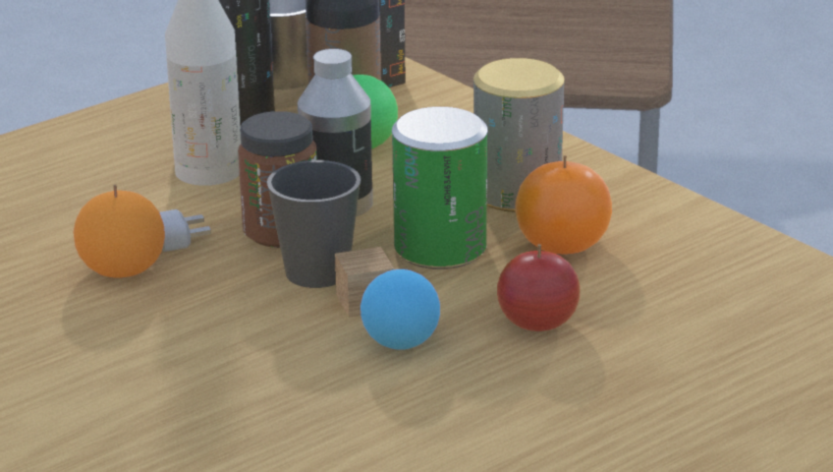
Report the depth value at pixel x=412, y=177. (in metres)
1.54 meters
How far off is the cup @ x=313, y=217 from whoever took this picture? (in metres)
1.51 meters
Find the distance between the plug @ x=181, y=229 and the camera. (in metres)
1.60 meters
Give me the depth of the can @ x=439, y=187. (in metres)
1.54 meters
